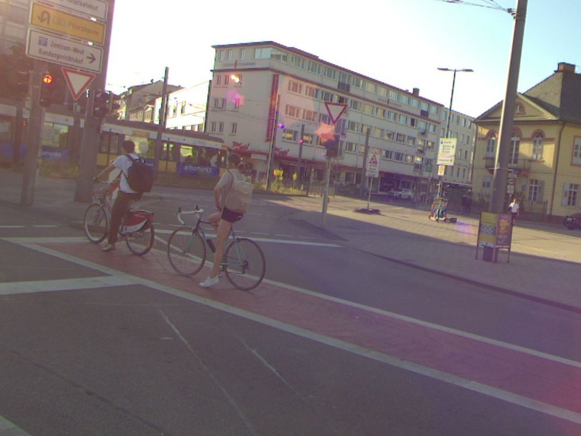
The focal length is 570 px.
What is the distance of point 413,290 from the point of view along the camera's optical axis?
9.45 metres

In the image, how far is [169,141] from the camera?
37.9 m

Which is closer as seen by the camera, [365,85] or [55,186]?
[55,186]

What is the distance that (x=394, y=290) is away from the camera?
924cm

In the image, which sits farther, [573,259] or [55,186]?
[55,186]

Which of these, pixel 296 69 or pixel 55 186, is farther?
pixel 296 69

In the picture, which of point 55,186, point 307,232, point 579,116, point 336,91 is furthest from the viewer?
point 336,91

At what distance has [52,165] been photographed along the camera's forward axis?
32.0 meters

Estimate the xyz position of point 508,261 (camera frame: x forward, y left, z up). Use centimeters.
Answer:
(1455, -582, -114)

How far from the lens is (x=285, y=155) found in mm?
66555

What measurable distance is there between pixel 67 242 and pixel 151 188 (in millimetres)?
1822

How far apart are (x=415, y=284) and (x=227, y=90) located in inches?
2482

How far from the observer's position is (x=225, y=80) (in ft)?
234

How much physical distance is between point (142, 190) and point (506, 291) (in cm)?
670

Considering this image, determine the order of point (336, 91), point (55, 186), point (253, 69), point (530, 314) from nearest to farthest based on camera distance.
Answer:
point (530, 314), point (55, 186), point (253, 69), point (336, 91)

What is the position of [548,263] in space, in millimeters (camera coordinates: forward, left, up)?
(15577, -7422, -1281)

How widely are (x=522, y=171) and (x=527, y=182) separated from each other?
4.35ft

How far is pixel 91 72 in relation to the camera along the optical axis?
1547 centimetres

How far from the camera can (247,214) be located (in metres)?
7.62

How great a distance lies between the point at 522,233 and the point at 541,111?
22658 mm

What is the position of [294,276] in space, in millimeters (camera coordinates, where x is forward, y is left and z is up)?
(9494, -96, -928)

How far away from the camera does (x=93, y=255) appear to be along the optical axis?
914 centimetres

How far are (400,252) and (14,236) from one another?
8.87 m
